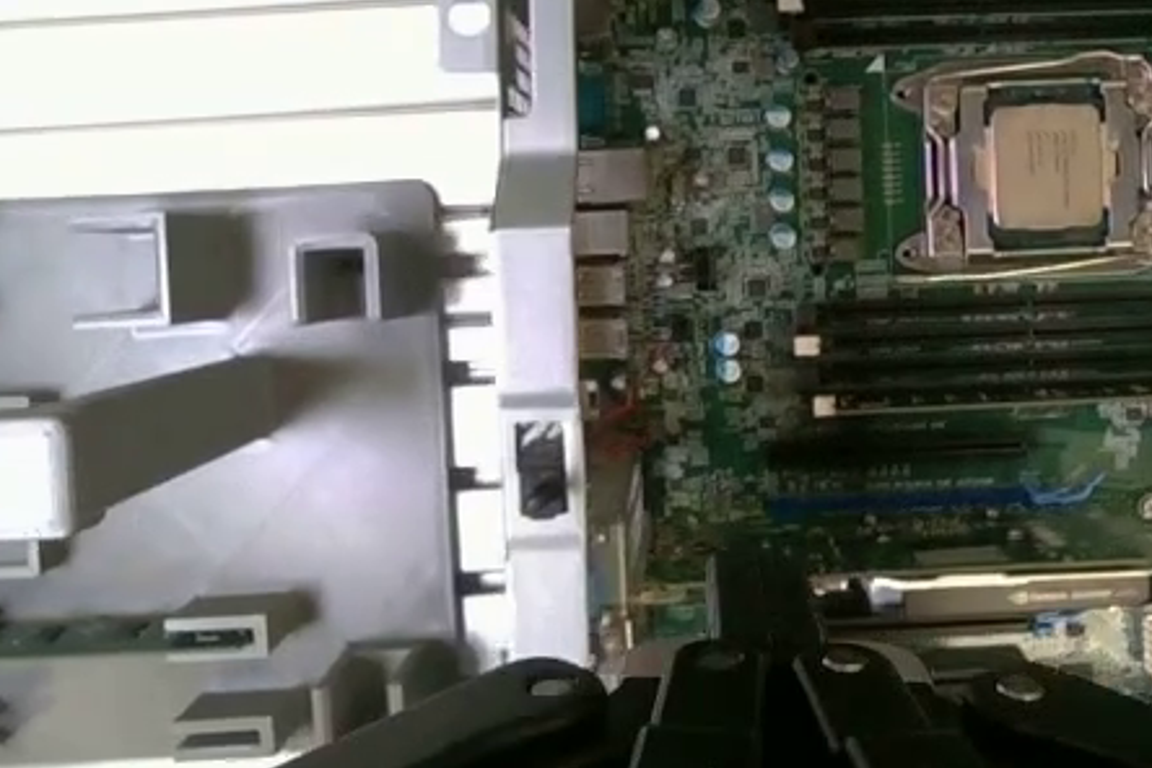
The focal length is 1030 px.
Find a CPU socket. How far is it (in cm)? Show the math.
Position in the image: (1041, 149)
Opposite edges: (1034, 59), (1041, 272)
Size in pixels = sqrt((1041 - 1034)^2 + (272 - 59)^2) = 213 px
Actual size: about 7.4 cm
Distance = focal length * actual size / size in pixels = 1030 * 7.4 / 213 = 35.8 cm
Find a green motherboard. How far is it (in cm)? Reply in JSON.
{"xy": [1002, 232], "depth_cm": 35.2}
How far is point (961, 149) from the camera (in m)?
0.351
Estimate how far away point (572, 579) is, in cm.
20.8
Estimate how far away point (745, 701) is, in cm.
9.8
